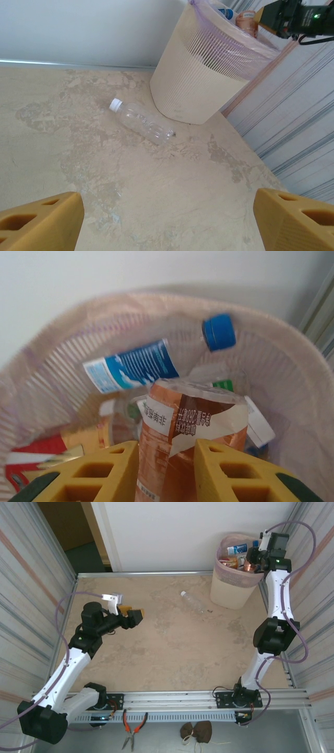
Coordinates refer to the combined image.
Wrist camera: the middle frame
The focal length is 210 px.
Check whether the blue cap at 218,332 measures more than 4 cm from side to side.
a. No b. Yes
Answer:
a. No
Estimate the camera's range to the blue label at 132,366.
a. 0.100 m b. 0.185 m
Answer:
b. 0.185 m
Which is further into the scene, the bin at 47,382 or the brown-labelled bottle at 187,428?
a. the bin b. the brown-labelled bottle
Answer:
a. the bin
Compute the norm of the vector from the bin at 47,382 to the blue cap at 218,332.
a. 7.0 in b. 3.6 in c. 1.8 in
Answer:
a. 7.0 in
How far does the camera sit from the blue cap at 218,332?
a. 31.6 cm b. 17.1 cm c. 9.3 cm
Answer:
b. 17.1 cm
